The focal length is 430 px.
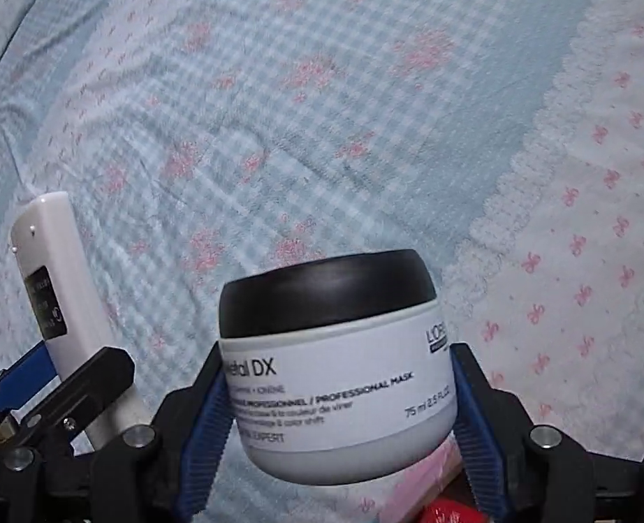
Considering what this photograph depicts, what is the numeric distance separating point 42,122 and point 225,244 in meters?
0.401

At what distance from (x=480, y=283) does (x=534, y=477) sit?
260 mm

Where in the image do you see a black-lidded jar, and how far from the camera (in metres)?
(337, 362), 0.087 metres

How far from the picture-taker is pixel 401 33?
13.56 inches

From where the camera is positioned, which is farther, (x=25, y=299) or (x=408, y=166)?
(x=25, y=299)

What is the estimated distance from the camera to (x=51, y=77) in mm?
529

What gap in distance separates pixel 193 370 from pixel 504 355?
0.283m

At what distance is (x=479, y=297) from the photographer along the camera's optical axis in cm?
31.3

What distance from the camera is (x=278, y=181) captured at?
0.379 m

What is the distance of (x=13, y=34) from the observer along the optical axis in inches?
24.44

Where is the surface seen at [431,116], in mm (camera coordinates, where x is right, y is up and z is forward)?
(90, 118, 333)

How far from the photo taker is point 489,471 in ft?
0.242

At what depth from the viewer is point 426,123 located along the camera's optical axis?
33.4 centimetres

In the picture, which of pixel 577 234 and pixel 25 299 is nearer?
pixel 577 234

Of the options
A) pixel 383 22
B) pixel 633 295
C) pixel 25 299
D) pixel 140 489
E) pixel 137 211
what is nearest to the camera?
pixel 140 489

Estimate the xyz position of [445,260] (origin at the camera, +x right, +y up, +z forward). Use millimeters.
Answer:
(96, 1, 325)

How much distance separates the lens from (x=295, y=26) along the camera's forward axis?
0.382 m

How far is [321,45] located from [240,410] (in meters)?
0.364
